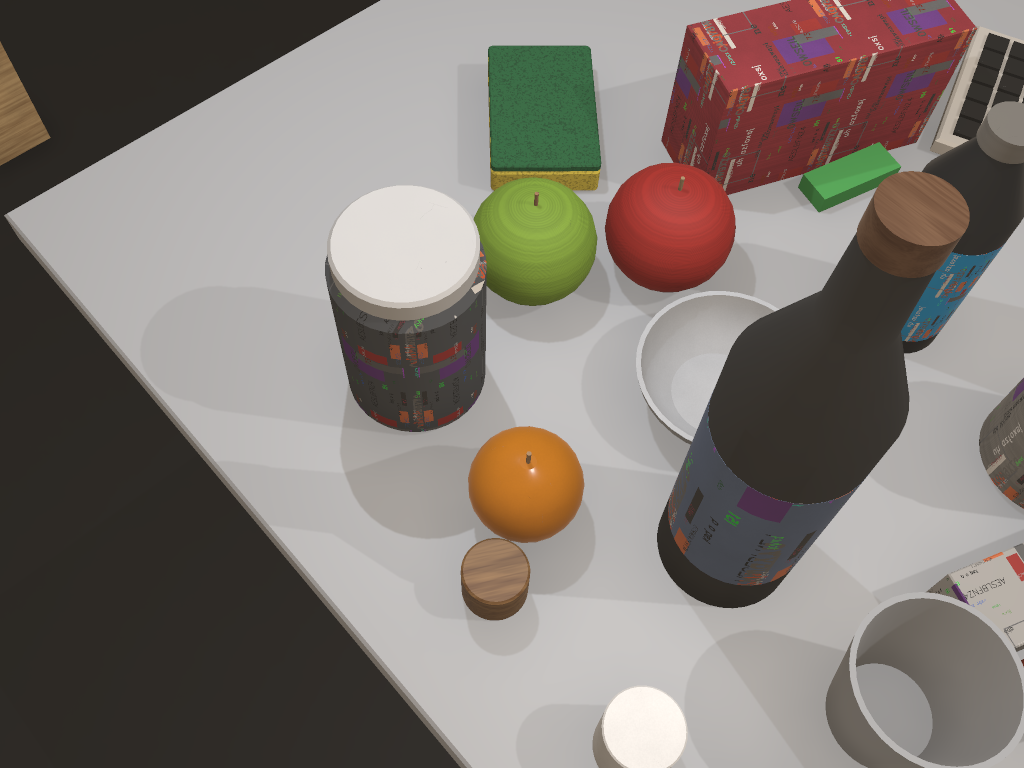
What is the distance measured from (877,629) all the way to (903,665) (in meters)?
0.051

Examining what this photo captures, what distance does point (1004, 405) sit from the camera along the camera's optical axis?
59.1cm

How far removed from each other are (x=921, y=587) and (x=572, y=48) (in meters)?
0.433

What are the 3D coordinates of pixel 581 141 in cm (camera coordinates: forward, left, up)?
(69.5, -4.7, 16.4)

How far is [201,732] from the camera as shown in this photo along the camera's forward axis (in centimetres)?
124.2

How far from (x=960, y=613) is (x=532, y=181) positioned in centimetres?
33.6

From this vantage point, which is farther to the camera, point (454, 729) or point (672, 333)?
point (672, 333)

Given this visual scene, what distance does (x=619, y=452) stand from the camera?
61.3 centimetres

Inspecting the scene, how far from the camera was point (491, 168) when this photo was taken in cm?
68.7

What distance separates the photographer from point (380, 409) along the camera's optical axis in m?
0.593

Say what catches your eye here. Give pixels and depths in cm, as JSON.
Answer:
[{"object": "bottle", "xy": [807, 404], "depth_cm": 39.0}, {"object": "jar", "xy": [409, 305], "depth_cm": 49.8}]

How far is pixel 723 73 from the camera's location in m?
0.621

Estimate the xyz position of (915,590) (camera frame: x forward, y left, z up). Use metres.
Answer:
(0.576, -0.226, -0.116)

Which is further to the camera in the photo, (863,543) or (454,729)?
(863,543)

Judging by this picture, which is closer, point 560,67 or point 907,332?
point 907,332

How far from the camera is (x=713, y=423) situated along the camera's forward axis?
1.462ft

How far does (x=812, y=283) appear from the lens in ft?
2.220

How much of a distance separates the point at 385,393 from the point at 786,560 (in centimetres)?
23.1
